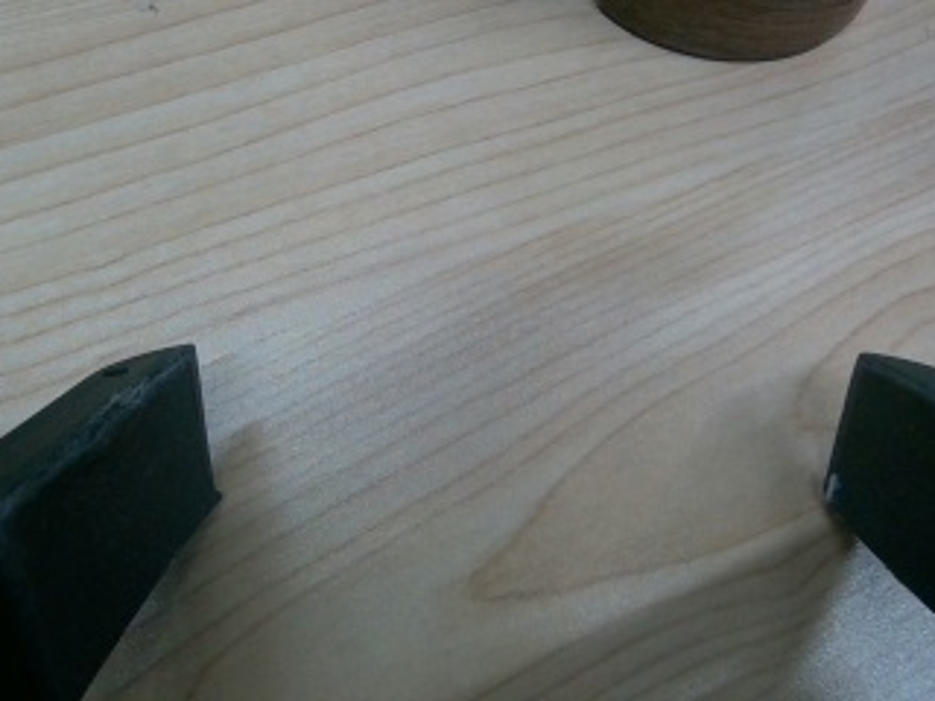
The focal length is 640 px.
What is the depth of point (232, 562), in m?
0.090
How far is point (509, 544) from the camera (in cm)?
9.1
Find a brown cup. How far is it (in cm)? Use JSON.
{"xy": [729, 30], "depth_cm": 12.7}
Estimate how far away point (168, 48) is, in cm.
13.4
